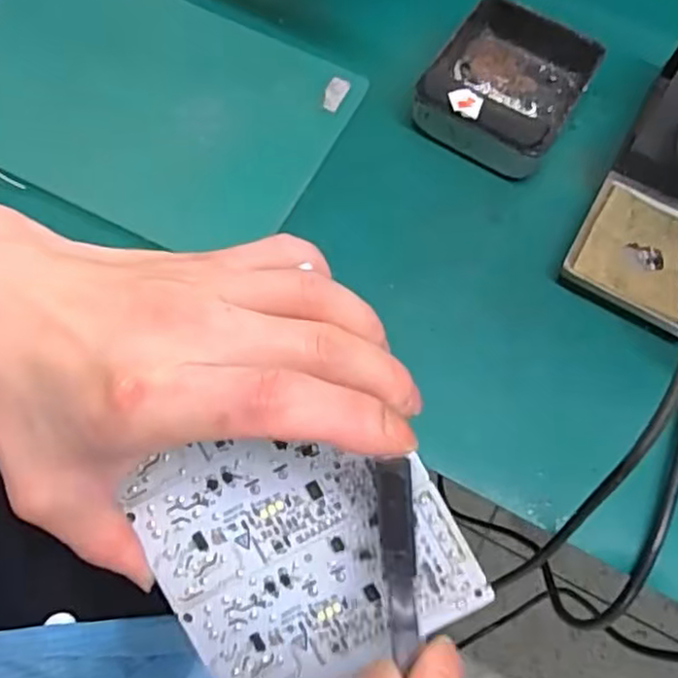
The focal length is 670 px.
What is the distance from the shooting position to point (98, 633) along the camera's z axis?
0.43m

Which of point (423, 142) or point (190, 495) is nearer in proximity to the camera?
point (190, 495)

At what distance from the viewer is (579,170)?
1.192 feet

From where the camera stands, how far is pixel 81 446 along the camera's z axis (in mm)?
206

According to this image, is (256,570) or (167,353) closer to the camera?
(167,353)

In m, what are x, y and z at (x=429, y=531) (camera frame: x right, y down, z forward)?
(0.033, 0.068, 0.236)

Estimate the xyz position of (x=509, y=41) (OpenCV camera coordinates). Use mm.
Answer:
(103, -179, 393)

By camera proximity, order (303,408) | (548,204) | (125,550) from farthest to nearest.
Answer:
1. (548,204)
2. (125,550)
3. (303,408)

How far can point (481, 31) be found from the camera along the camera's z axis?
0.39 metres

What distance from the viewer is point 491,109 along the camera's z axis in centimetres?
33.9

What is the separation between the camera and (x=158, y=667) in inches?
18.86

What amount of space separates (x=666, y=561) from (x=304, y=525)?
168mm

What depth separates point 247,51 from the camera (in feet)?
1.28

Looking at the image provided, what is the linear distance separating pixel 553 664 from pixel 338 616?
837 millimetres

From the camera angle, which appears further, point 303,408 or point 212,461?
point 212,461

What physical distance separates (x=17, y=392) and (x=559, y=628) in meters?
0.94

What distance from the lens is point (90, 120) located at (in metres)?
0.39

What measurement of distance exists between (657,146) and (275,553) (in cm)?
26.2

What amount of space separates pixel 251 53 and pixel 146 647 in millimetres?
388

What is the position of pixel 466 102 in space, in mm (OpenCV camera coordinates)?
(67, -123, 340)

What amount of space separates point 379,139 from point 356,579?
242 mm

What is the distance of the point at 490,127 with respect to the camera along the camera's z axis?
13.37 inches

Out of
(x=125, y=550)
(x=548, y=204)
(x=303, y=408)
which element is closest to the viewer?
(x=303, y=408)
